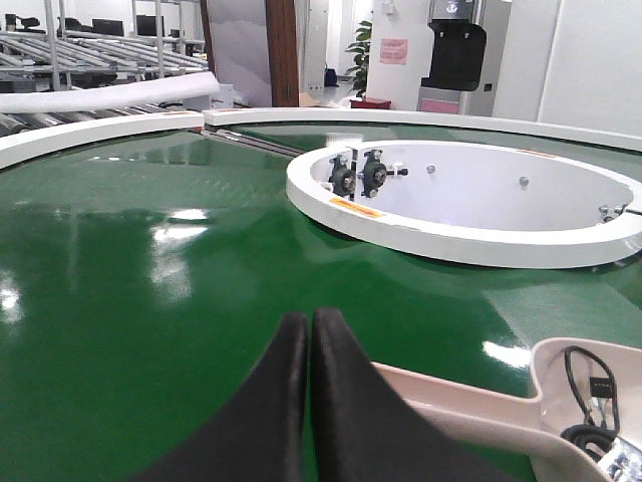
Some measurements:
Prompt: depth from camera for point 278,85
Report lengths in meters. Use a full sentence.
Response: Point 278,85 appears at a camera distance of 1.982m.

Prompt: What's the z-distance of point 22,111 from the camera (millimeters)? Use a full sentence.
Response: Point 22,111 has a depth from the camera of 1613mm.

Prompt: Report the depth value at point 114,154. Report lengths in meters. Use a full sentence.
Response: Seen from the camera, point 114,154 lies at a depth of 1.031m.

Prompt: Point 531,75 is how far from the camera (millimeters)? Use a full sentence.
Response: Point 531,75 sits 3537mm from the camera.

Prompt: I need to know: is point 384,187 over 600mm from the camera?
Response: Yes.

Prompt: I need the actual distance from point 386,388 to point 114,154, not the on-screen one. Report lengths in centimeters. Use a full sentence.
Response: From point 386,388 to point 114,154 it is 104.8cm.

